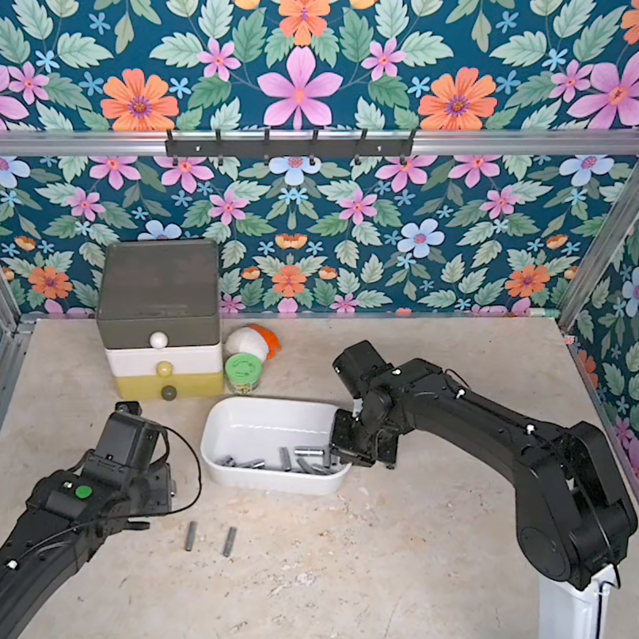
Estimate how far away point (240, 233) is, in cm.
111.3
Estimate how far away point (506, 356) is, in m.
1.17
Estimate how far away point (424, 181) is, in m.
1.03
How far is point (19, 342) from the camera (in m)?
1.22
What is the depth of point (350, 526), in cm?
93.5
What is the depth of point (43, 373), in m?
1.14
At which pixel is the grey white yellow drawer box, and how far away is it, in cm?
(159, 314), 94.2 cm
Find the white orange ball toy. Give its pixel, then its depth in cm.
(254, 340), 110.9 cm
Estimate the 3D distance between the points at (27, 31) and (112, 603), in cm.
84.0
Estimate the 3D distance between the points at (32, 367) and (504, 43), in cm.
98.6
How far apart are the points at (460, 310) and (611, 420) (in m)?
0.36
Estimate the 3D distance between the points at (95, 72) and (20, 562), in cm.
71.9
